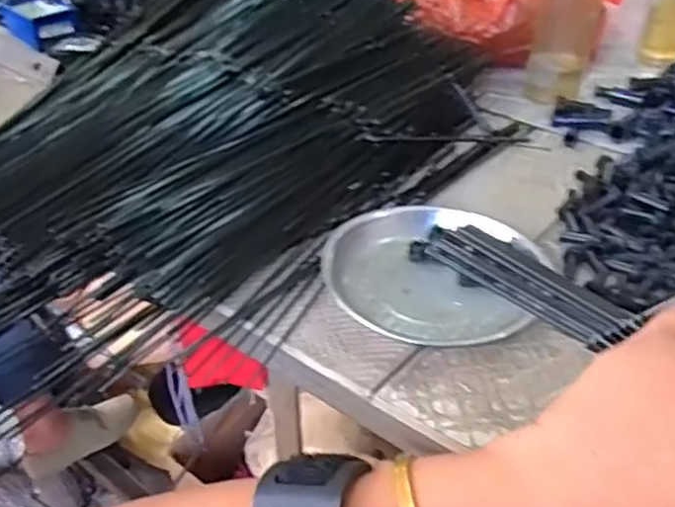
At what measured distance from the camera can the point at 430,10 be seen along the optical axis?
99.4cm

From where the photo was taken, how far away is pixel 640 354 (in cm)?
23.0

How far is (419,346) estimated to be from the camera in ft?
1.79

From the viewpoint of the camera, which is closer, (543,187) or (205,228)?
(205,228)

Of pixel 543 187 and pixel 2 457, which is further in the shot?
pixel 2 457

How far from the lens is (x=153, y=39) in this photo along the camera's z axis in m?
0.86

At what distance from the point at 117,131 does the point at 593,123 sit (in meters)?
0.55

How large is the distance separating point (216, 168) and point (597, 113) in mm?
486

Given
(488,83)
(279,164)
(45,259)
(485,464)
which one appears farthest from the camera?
(488,83)

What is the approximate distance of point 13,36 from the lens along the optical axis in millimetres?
1085

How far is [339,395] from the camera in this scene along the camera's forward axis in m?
0.56

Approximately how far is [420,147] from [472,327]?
29.5 cm

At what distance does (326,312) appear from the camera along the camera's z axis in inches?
22.79

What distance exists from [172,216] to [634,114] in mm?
575

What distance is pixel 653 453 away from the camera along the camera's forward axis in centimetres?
20.6

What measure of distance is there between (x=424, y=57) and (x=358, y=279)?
1.217 ft

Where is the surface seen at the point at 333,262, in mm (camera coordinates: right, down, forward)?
(-4, 10, 599)

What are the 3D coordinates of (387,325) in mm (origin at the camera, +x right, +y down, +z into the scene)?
(40, 61, 561)

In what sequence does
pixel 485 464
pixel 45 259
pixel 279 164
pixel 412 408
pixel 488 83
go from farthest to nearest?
pixel 488 83 > pixel 279 164 > pixel 45 259 > pixel 412 408 > pixel 485 464

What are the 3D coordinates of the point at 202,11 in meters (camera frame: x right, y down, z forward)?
(-0.172, -0.297, 0.906)

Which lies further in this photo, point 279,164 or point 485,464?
point 279,164

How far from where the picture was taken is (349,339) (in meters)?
0.55

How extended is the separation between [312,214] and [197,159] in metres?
0.13
